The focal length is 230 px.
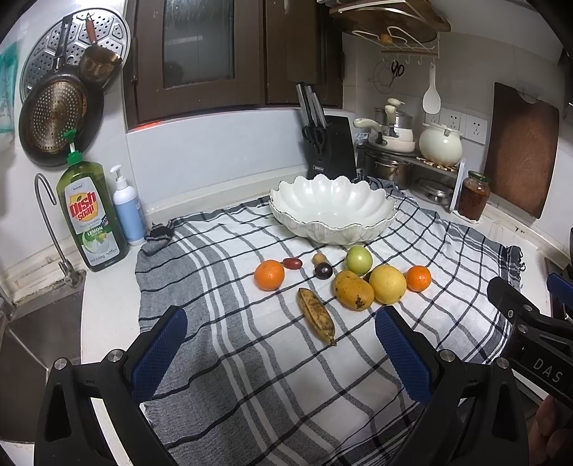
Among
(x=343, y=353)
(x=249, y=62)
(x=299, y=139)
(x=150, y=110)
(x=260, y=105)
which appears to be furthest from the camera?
(x=299, y=139)

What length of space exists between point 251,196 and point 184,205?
0.199 metres

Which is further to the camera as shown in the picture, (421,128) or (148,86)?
(421,128)

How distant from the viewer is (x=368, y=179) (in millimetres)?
703

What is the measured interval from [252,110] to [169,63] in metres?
0.275

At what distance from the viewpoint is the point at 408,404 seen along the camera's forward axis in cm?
17.8

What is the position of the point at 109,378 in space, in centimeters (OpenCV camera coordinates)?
(-5.7, 4.6, 4.6)

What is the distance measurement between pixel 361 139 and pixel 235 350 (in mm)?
800

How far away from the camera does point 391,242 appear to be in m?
0.459

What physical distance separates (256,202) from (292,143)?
23.4 cm

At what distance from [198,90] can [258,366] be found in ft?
2.003

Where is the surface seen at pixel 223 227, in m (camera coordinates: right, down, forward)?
(-0.143, -0.014, 0.508)

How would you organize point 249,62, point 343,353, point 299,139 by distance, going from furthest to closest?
1. point 299,139
2. point 249,62
3. point 343,353

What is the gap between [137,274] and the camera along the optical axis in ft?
1.177

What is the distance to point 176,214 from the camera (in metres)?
0.542

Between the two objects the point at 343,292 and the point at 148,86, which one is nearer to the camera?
the point at 343,292

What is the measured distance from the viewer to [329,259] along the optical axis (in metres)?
0.412

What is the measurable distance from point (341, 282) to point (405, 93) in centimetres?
77.4

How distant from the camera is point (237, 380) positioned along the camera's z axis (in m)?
0.217

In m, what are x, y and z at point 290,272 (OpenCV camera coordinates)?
(0.006, 0.066, 0.384)

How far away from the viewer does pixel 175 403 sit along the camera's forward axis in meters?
0.180

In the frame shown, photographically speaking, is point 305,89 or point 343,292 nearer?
point 343,292

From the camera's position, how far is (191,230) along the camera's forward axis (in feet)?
1.654
